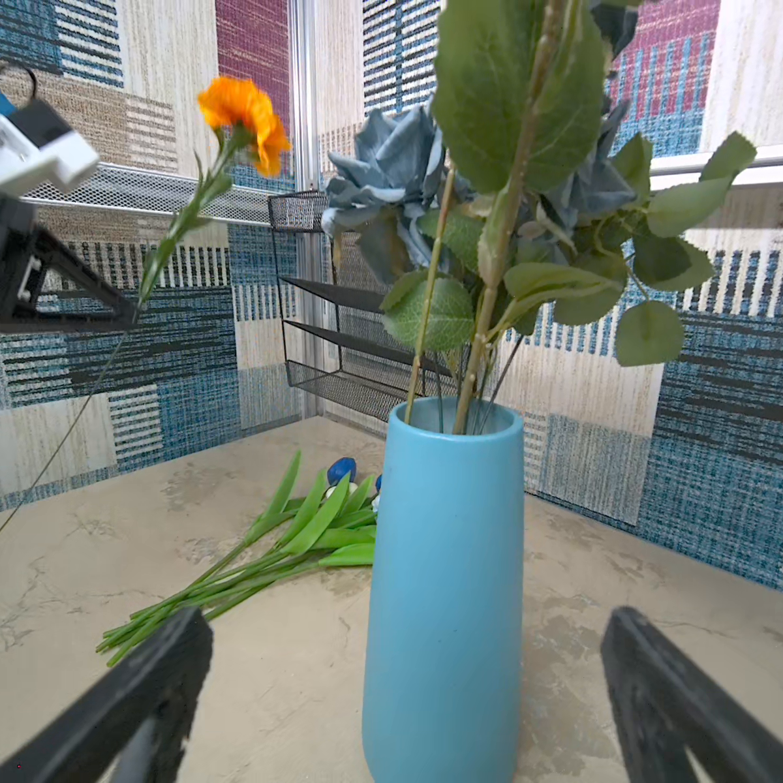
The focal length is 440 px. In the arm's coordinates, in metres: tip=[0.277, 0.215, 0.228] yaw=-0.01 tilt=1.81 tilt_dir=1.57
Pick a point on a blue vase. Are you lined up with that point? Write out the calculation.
Blue vase: at (445, 588)
Going straight down, the gripper lands: below the image
Error right in the image ≈ 0.023 m
Error up in the image ≈ 0.109 m
Image right, in the arm's axes = (cos(yaw), sin(yaw)) = (cos(-0.01), sin(-0.01)) = (1.000, -0.010)
Image up, in the arm's axes = (-sin(yaw), cos(yaw)) = (0.010, 1.000)
Move = error right · image right + error up · image up = 0.023 · (1.000, -0.010) + 0.109 · (0.010, 1.000) = (0.024, 0.109) m
Target = tip + move = (0.277, 0.215) + (0.024, 0.109) = (0.301, 0.324) m
Distance to move = √(0.024² + 0.109²) = 0.112 m
Lined up (within 0.02 m)? 0.112 ≥ 0.02, so no
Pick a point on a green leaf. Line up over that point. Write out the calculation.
Green leaf: at (650, 327)
Going straight down, the gripper lands: below the image
Error right in the image ≈ 0.147 m
Error up in the image ≈ 0.181 m
Image right, in the arm's axes = (cos(yaw), sin(yaw)) = (cos(-0.01), sin(-0.01)) = (1.000, -0.010)
Image up, in the arm's axes = (-sin(yaw), cos(yaw)) = (0.010, 1.000)
Move = error right · image right + error up · image up = 0.147 · (1.000, -0.010) + 0.181 · (0.010, 1.000) = (0.149, 0.180) m
Target = tip + move = (0.277, 0.215) + (0.149, 0.180) = (0.426, 0.395) m
Distance to move = √(0.149² + 0.180²) = 0.234 m
Lined up before the move (within 0.02 m)? 0.234 ≥ 0.02, so no
